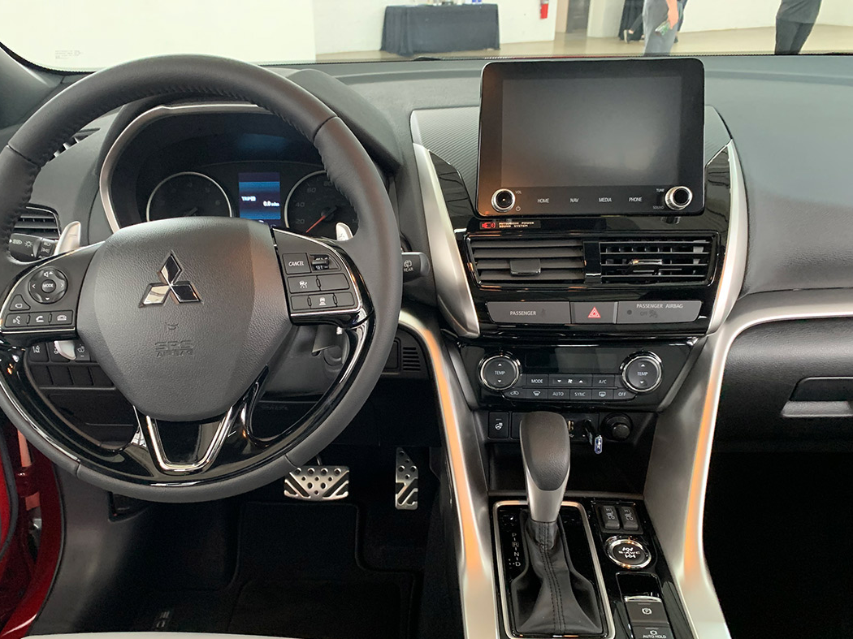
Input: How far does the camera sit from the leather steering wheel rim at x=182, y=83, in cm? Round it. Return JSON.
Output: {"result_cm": 73}
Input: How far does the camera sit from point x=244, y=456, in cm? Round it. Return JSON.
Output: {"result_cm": 76}
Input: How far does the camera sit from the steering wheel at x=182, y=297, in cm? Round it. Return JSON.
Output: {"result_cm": 75}
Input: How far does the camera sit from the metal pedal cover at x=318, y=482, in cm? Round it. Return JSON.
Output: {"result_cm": 134}
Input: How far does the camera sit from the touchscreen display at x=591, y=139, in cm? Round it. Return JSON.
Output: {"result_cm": 91}
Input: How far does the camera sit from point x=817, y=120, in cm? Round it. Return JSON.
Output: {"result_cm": 101}
